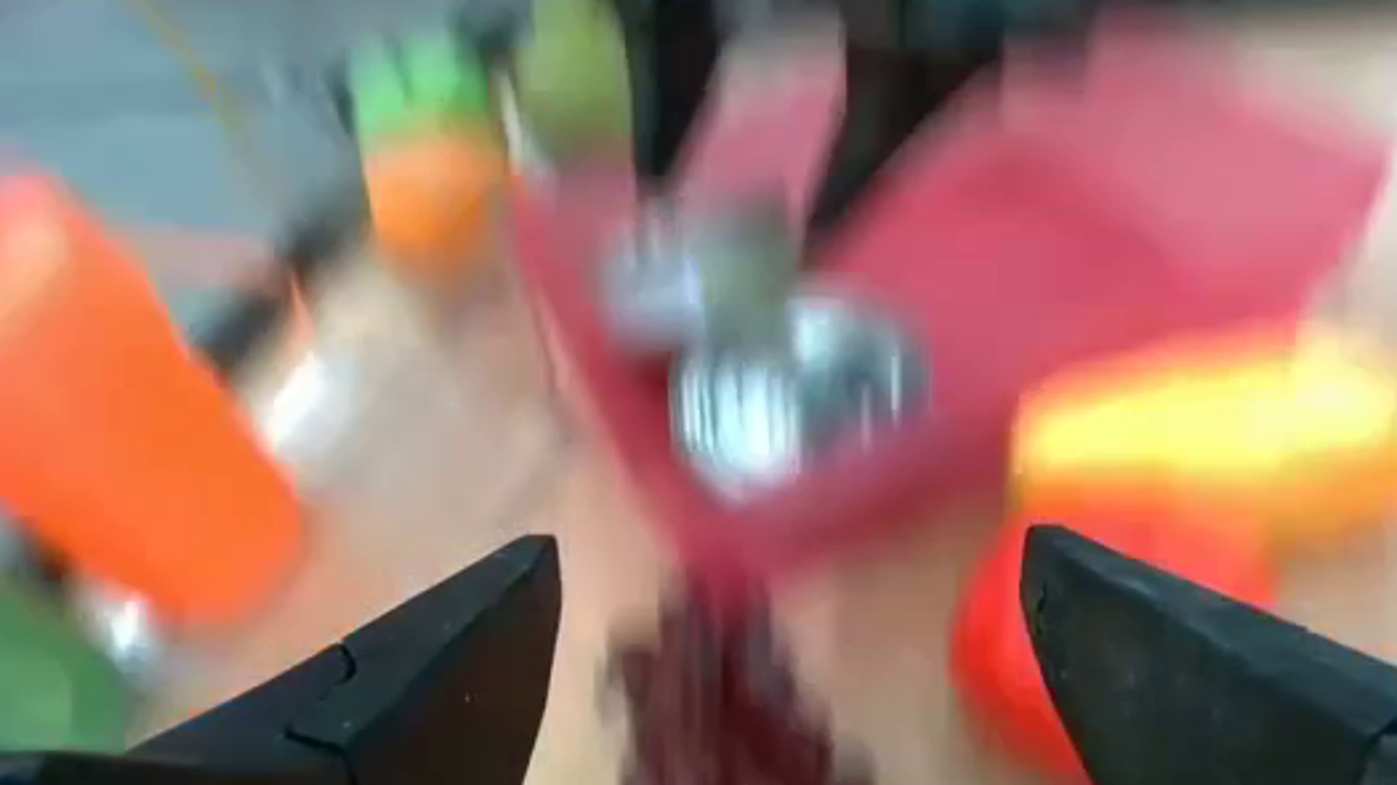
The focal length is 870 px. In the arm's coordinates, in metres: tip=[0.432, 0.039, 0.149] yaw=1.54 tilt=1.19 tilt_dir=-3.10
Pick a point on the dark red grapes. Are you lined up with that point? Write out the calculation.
Dark red grapes: at (743, 735)
Where the gripper would land if it went straight down: below the image
Offset right in the image: about -0.020 m
Offset up in the image: about 0.030 m
Image right, in the arm's axes = (cos(yaw), sin(yaw)) = (cos(1.54), sin(1.54)) = (0.031, 1.000)
Image up, in the arm's axes = (-sin(yaw), cos(yaw)) = (-1.000, 0.031)
Move = offset right * image right + offset up * image up = -0.020 * (0.031, 1.000) + 0.030 * (-1.000, 0.031) = (-0.031, -0.019) m
Goal = tip + move = (0.432, 0.039) + (-0.031, -0.019) = (0.401, 0.020) m
Length of the move = sqrt((-0.031)^2 + (-0.019)^2) = 0.036 m
Lined up (within 0.02 m)? 0.036 >= 0.02, so no
